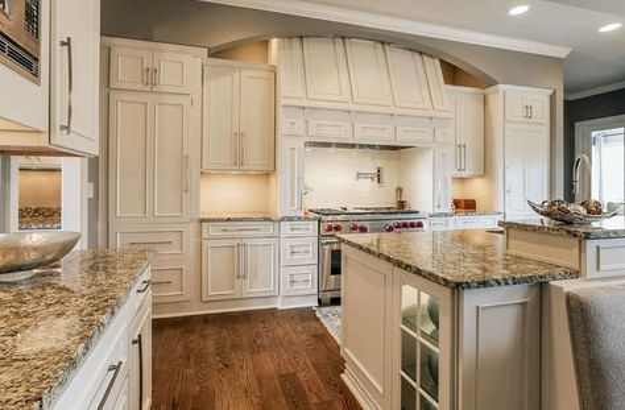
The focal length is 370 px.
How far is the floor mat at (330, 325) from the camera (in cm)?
337.7
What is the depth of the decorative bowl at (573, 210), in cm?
157.7
